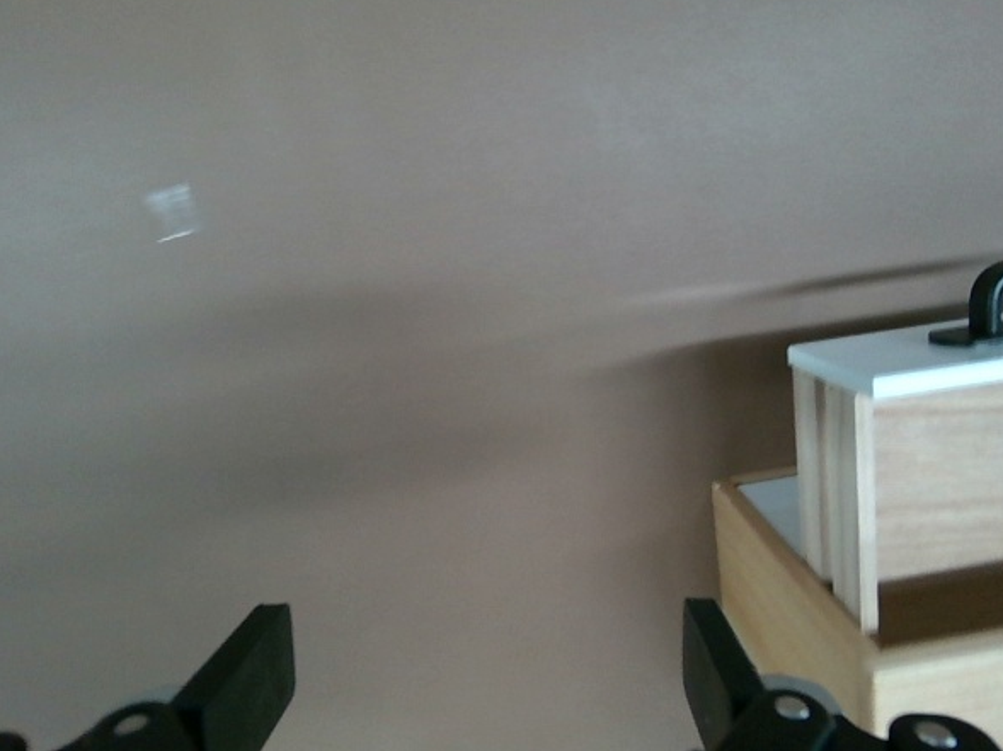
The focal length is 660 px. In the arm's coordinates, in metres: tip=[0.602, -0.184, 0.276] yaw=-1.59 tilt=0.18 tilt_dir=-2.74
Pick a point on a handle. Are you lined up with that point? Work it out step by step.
Handle: pixel (988, 326)
Spot straight below the gripper: (485, 350)
Offset right in the image ≈ 0.230 m
Offset up in the image ≈ 0.039 m
Image right, in the arm's axes = (cos(yaw), sin(yaw)) = (cos(-1.59), sin(-1.59)) = (-0.019, -1.000)
Image up, in the arm's axes = (-sin(yaw), cos(yaw)) = (1.000, -0.019)
Move = offset right × image right + offset up × image up = 0.230 × (-0.019, -1.000) + 0.039 × (1.000, -0.019) = (0.035, -0.231) m
New position = tip + move = (0.602, -0.184) + (0.035, -0.231) = (0.637, -0.415) m
Length of the move = √(0.035² + (-0.231)²) = 0.234 m
Lined up (within 0.02 m)? 0.234 ≥ 0.02, so no
